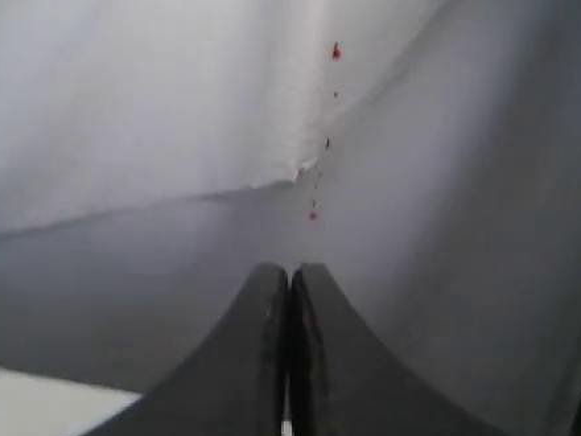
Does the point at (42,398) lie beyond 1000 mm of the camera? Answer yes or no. No
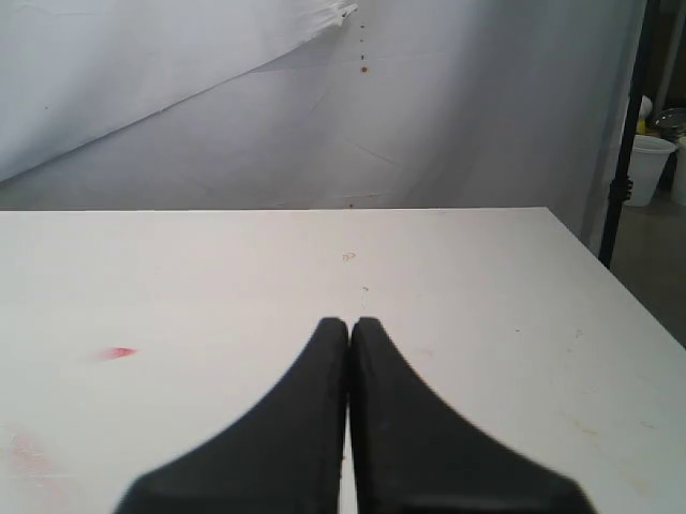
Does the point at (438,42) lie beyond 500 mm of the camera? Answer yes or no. Yes
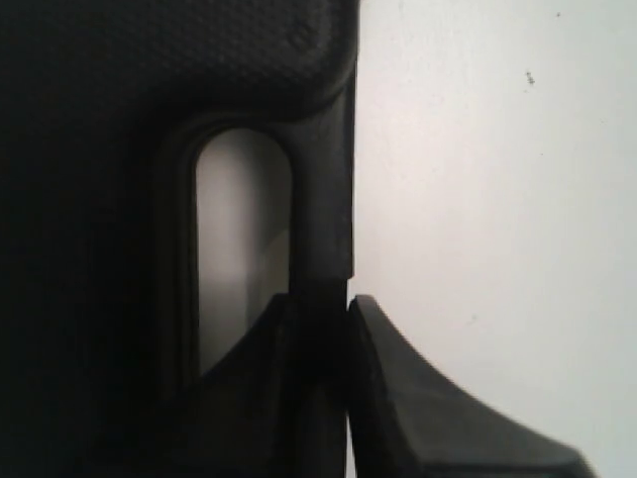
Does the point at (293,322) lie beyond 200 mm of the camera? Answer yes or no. No
